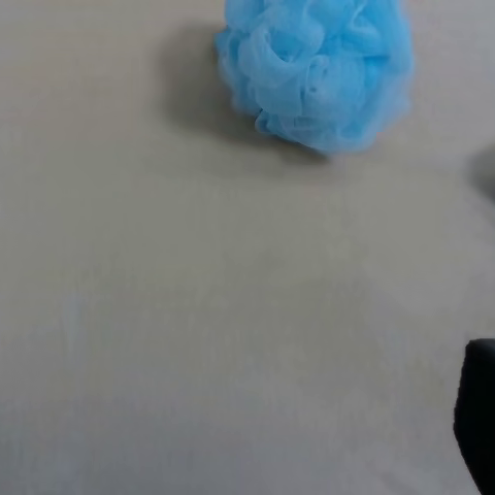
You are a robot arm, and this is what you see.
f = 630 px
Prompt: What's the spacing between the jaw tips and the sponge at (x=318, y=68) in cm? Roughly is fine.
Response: 32

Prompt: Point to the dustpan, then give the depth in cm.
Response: Not visible

